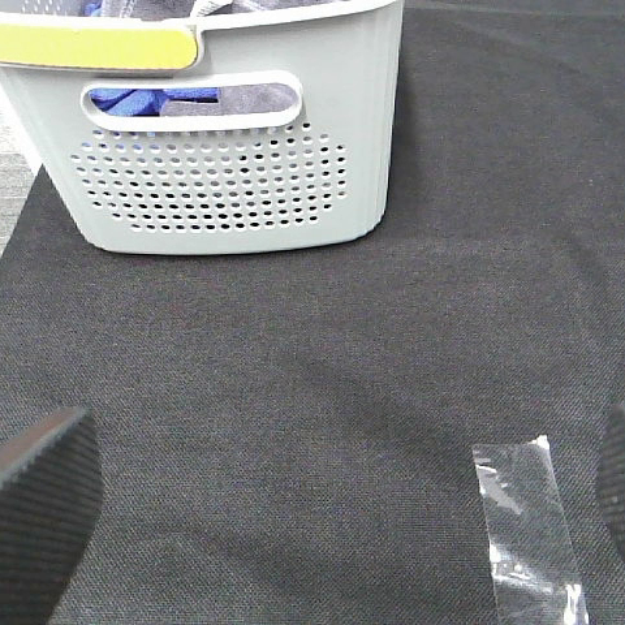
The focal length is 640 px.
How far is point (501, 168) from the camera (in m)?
0.522
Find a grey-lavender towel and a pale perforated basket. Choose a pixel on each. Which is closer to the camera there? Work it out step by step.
Grey-lavender towel: pixel (245, 98), depth: about 36.6 cm
Pale perforated basket: pixel (224, 182), depth: about 41.0 cm
Compare the depths: 36.6 < 41.0
Closer: grey-lavender towel
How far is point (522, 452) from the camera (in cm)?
37.1
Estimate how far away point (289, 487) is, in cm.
36.0
